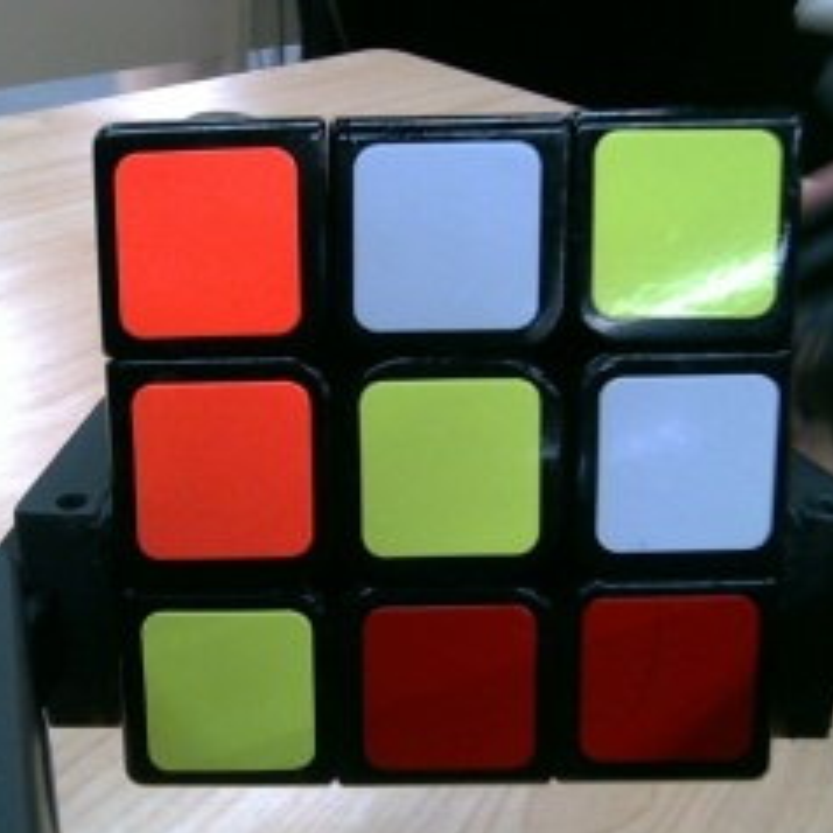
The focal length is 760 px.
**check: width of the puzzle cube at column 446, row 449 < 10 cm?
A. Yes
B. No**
A

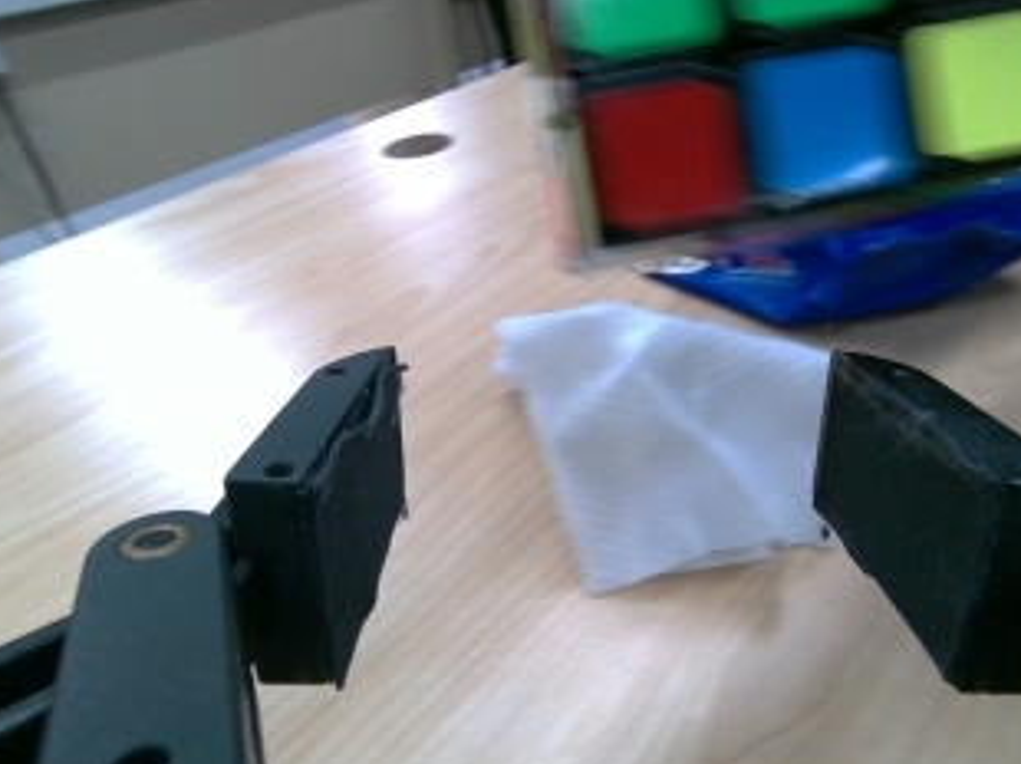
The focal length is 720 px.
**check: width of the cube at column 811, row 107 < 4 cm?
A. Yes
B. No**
A

